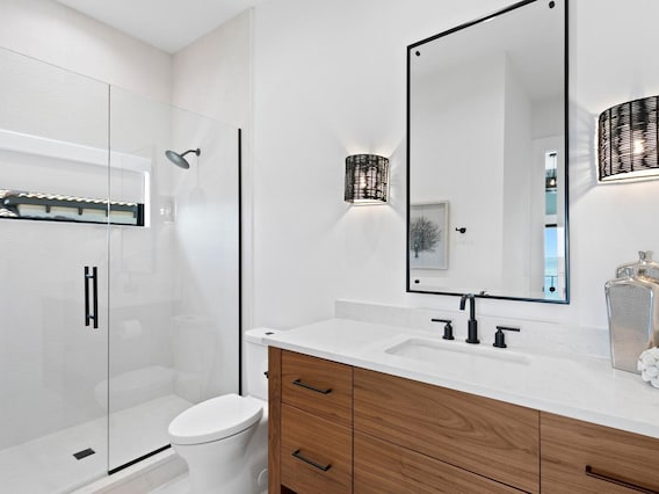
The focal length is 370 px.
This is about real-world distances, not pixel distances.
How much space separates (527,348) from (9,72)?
281 cm

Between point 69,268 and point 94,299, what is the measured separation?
0.23m

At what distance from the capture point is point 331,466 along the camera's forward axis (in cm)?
131

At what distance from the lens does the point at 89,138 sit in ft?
7.63

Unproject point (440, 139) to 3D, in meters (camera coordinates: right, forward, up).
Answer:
(0.50, 1.64, 0.48)

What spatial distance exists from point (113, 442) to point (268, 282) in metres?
1.24

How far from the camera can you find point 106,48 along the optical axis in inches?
103

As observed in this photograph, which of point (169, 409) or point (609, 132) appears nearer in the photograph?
point (609, 132)

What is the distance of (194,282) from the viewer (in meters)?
2.57

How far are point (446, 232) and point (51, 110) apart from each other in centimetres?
232

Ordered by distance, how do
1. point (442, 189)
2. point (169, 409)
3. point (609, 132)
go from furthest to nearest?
point (169, 409), point (442, 189), point (609, 132)

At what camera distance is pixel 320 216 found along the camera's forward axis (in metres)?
2.07

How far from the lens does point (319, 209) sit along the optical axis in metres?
2.07

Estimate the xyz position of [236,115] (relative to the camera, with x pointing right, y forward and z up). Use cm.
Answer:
(-65, 260, 92)

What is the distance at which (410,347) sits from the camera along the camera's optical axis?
1516 millimetres

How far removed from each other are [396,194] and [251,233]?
1.10m

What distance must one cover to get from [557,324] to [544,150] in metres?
0.65

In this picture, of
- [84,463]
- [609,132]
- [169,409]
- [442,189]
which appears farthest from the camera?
[169,409]

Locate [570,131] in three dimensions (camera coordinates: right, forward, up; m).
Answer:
(0.87, 1.31, 0.42)

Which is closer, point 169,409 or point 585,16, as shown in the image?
point 585,16

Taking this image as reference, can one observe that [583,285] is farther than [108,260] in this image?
No

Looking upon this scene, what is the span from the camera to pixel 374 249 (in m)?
1.85

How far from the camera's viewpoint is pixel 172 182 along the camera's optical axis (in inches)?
96.2
